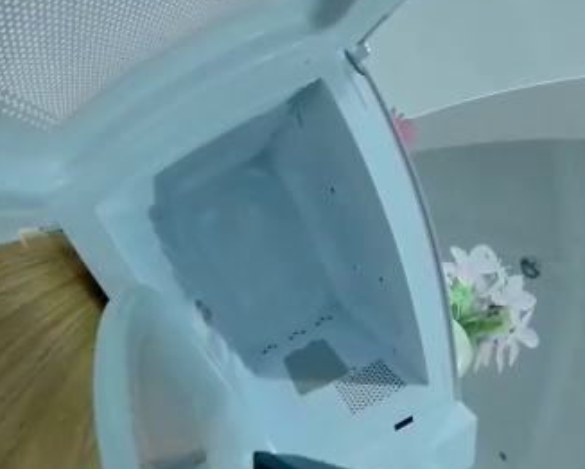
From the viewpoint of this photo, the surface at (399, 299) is 24.1 centimeters away.
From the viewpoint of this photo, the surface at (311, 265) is 44.0 centimeters away.
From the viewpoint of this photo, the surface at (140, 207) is 23.8 centimeters away.
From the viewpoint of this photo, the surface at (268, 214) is 42.0 centimeters away.
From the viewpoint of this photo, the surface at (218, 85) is 13.6 centimeters away.
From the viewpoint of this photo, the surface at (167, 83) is 11.5 centimeters away.
